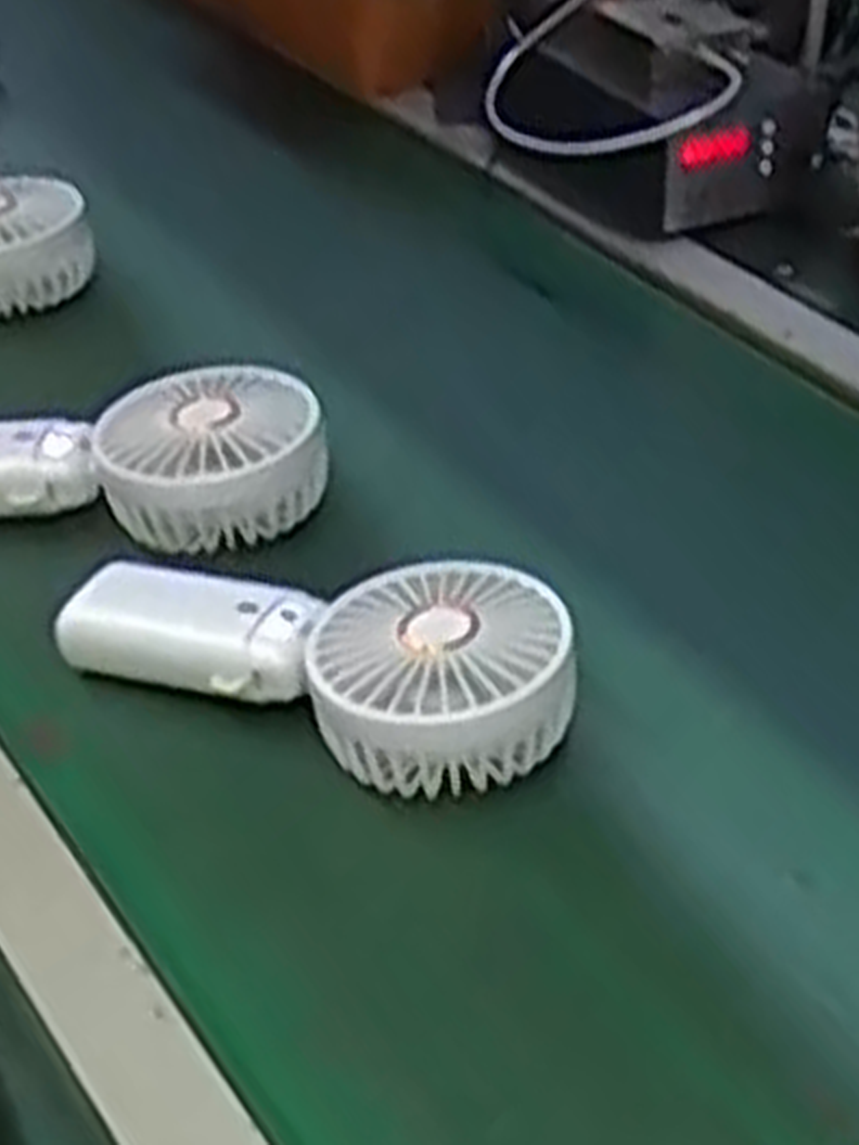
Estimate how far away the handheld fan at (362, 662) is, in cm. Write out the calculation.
Opposite edges: (62, 659), (577, 659)
Actual size: about 18.1 cm
Size in pixels = 577 - 62 = 515 px
Focal length: about 1700 px
Distance = focal length * actual size / size in pixels = 1700 * 18.1 / 515 = 59.7 cm
